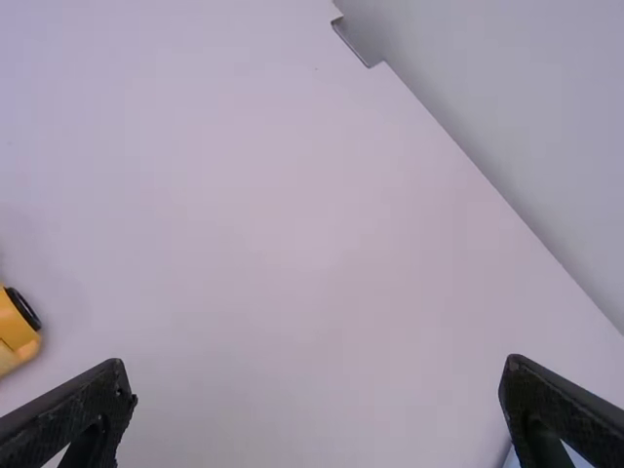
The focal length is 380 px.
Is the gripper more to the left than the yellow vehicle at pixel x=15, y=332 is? nope
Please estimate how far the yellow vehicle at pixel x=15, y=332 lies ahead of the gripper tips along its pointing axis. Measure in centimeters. 7.4 cm
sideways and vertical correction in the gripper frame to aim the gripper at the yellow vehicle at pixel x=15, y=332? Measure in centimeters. 14.5 cm to the left and 4.8 cm down
